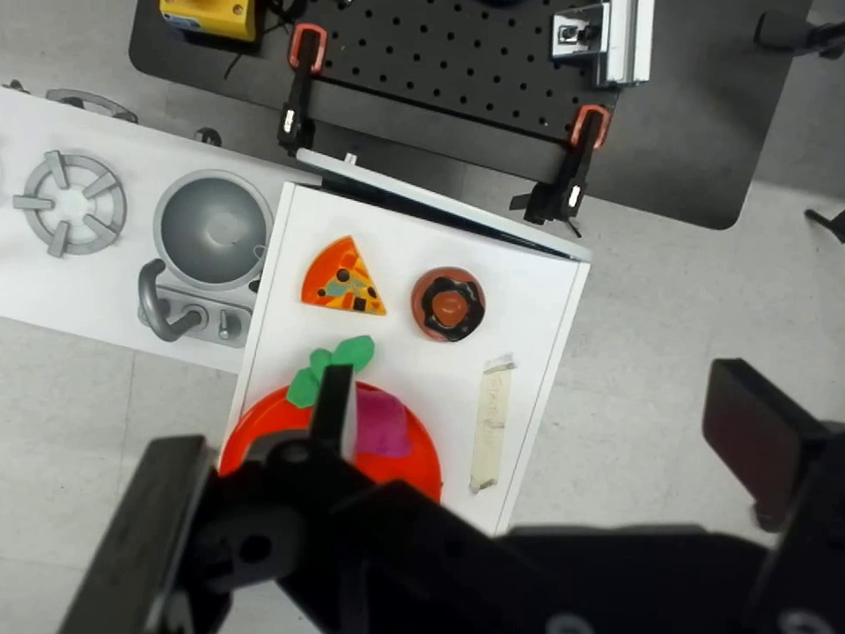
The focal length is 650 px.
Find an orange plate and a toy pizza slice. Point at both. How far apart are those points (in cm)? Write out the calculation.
Orange plate: at (275, 415), depth ≈ 52.6 cm
Toy pizza slice: at (337, 287), depth ≈ 51.2 cm
Difference in the image plane ≈ 11.6 cm
Depth difference = 52.6 - 51.2 = 1.4 cm
Distance = sqrt(difference in the image plane^2 + depth difference^2) = sqrt(11.6^2 + 1.4^2) = 11.7 cm
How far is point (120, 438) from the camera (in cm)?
139.6
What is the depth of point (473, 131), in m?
0.610
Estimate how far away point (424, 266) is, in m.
0.525
